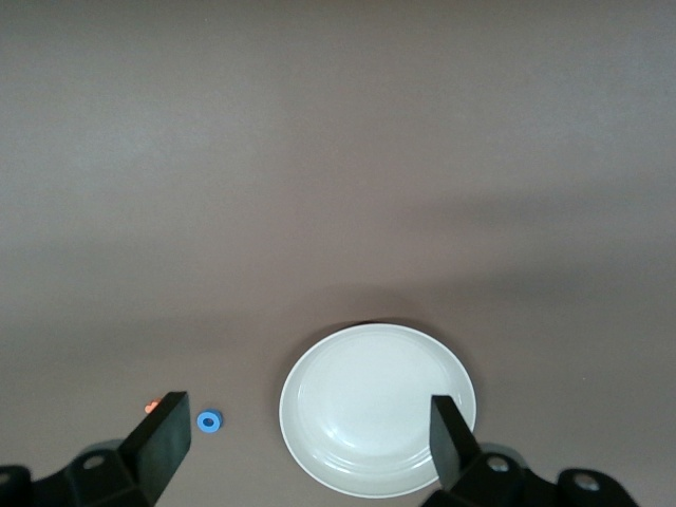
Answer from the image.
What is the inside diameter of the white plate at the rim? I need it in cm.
18.9 centimetres
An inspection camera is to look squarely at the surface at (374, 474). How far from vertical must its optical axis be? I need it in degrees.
24 degrees
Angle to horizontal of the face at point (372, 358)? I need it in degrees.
2 degrees
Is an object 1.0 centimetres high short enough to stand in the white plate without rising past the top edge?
yes
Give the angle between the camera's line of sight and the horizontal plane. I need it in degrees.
78 degrees
